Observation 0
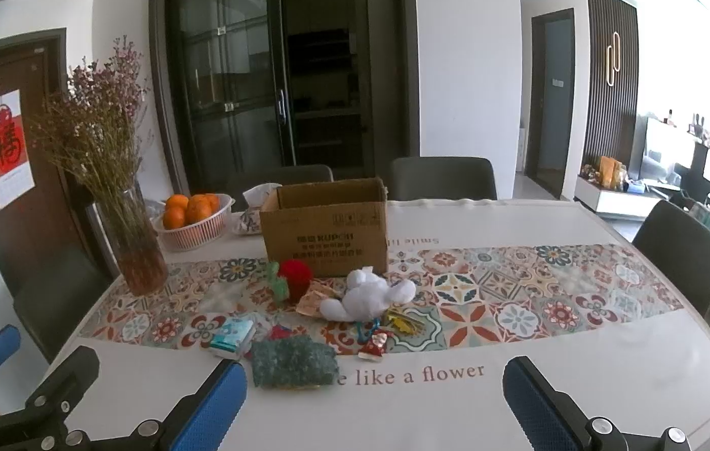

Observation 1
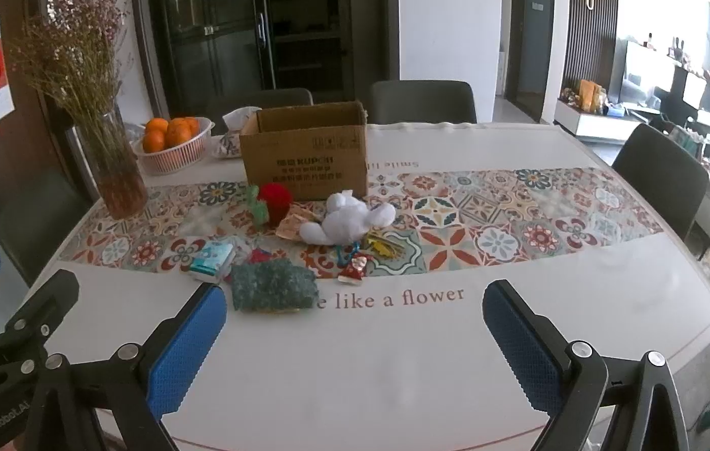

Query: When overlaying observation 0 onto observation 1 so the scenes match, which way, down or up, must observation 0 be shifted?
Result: Up.
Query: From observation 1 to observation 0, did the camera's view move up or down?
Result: Up.
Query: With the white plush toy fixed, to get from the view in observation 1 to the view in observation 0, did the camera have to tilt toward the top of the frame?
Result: Yes.
